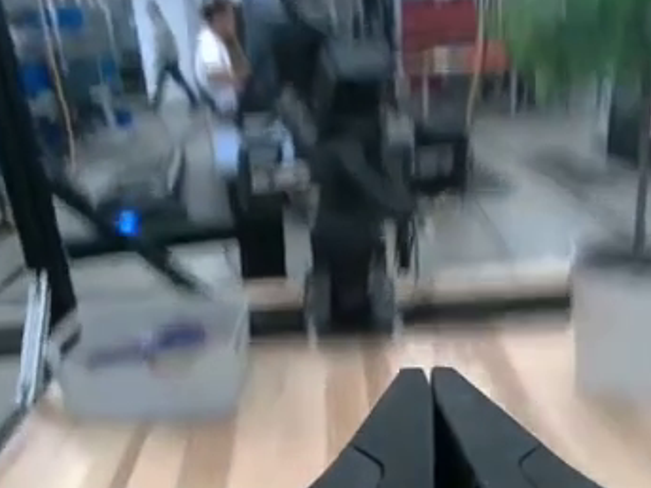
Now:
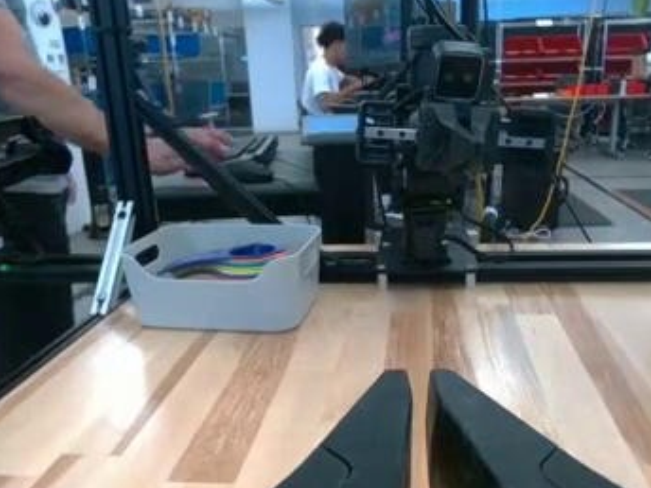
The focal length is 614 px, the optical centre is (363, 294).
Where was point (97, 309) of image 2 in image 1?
[22, 398]
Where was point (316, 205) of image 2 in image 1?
[233, 231]
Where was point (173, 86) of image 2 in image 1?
[58, 64]
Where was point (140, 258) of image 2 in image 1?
[64, 346]
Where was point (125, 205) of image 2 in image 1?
[39, 277]
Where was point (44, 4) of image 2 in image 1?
out of view
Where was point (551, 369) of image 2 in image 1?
hidden
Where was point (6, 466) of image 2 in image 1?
out of view
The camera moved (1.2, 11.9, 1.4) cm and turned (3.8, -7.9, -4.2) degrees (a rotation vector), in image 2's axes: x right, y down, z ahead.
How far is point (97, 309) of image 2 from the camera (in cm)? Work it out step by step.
Same point in image 1: (22, 398)
Lens distortion: small
Without the rotation = (22, 398) rotated by (-3.8, 7.9, 4.2) degrees = (115, 411)
Parallax in y = 411 - 309 = 102 px
Pixels from centre = 411 - 294 = 117 px
Depth = (focal length * move down - pixels from centre * move ahead) / parallax = (614 * 11.9 - 117 * 1.4) / 102 = (7306.6 - 163.8) / 102 = 7142.8 / 102 = 70.0 cm
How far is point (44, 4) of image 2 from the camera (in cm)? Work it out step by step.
Same point in image 1: out of view, so can't triangulate
Estimated depth: about 381.4 cm
